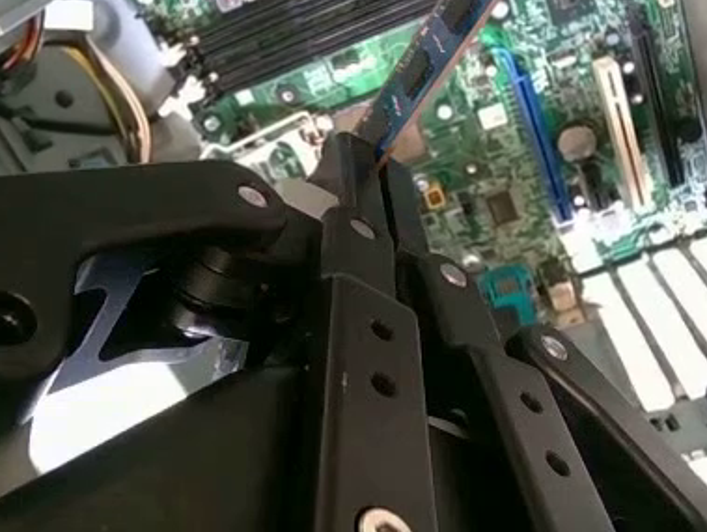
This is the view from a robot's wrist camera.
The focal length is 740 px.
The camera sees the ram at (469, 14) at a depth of 0.14 m.
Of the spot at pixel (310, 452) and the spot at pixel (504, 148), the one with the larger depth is the spot at pixel (504, 148).
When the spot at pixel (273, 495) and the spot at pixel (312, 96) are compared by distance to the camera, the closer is the spot at pixel (273, 495).
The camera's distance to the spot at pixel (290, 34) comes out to 0.35 m.
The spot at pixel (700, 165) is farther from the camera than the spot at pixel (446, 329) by 0.29 m.
